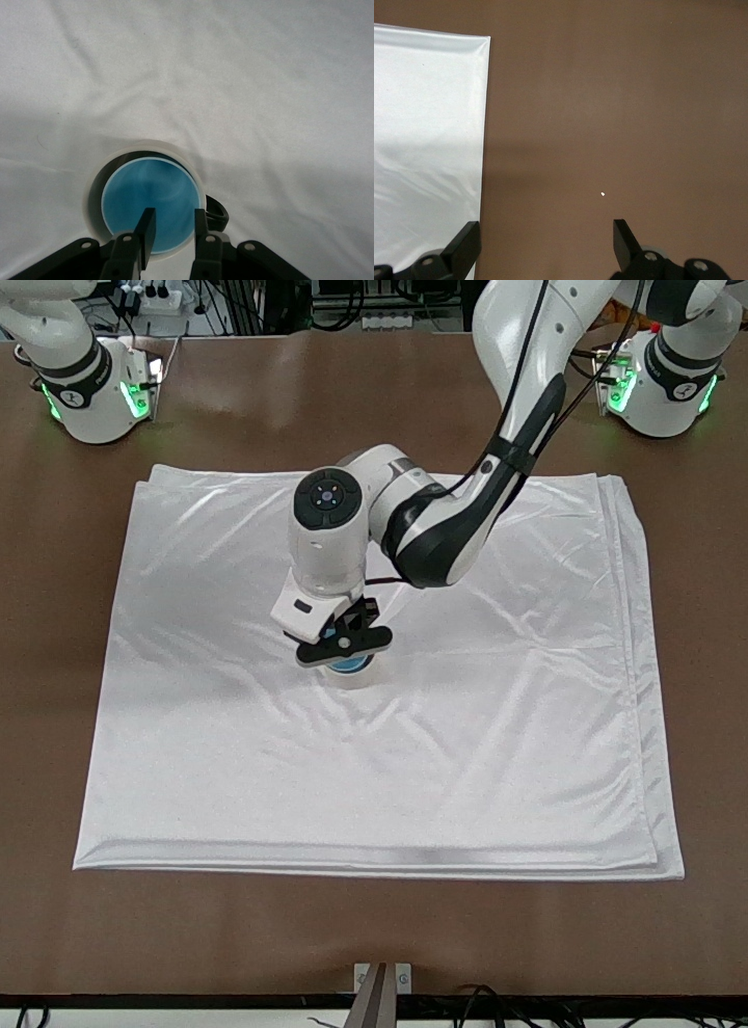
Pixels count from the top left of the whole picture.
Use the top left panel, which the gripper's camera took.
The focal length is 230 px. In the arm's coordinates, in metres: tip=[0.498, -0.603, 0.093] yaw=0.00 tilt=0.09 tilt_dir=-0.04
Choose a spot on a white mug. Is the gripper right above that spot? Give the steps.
White mug: pixel (94, 193)
Spot straight below the gripper: (173, 198)
Offset right in the picture ≈ -0.060 m
Offset up in the picture ≈ 0.024 m
Picture right, in the arm's axes = (cos(yaw), sin(yaw)) = (cos(0.00), sin(0.00)) = (1.000, 0.000)
Picture up, in the arm's axes = (-sin(yaw), cos(yaw)) = (0.000, 1.000)
Move = offset right × picture right + offset up × picture up = -0.060 × (1.000, 0.000) + 0.024 × (0.000, 1.000) = (-0.060, 0.024) m
Goal = tip + move = (0.498, -0.603) + (-0.060, 0.024) = (0.438, -0.579) m
Length of the move = √((-0.060)² + 0.024²) = 0.065 m
Lined up (within 0.02 m)? 0.065 ≥ 0.02, so no
